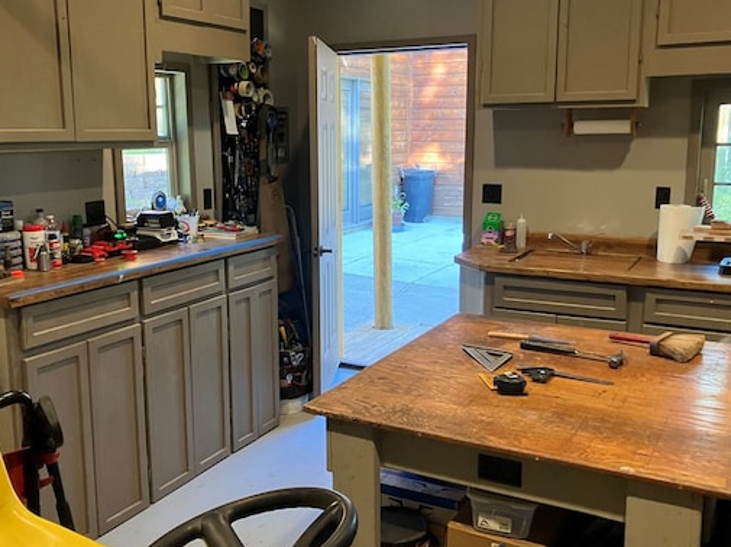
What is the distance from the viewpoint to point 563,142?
3.95 m

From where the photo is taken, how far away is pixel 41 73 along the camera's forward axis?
2.75 meters

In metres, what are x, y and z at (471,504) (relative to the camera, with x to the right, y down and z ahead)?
(0.29, 0.63, 2.06)

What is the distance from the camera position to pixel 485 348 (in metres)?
2.39

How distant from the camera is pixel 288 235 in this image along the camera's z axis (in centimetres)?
452

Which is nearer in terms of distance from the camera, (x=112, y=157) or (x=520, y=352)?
(x=520, y=352)

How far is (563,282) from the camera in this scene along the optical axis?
3450 mm

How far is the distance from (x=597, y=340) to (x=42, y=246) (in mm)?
2063

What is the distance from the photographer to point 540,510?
2.12 metres

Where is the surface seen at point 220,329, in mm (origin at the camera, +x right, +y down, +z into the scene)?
(-667, 256, 3434)

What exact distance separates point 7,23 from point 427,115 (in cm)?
855

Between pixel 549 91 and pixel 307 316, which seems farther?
pixel 307 316

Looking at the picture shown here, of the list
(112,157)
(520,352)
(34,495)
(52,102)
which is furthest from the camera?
(112,157)

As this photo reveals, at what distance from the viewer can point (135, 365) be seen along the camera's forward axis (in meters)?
2.96

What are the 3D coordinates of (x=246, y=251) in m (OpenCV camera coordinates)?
(-0.57, -0.11, 3.55)

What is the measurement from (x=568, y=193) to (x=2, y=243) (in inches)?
108

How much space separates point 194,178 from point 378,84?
2198 millimetres

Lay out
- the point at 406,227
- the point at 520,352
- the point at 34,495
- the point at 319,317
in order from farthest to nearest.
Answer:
the point at 406,227 → the point at 319,317 → the point at 520,352 → the point at 34,495

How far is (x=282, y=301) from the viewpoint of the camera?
4.50 metres

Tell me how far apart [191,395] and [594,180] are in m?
2.29

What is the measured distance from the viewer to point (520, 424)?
1.78 metres

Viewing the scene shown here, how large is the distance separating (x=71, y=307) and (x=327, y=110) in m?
1.93
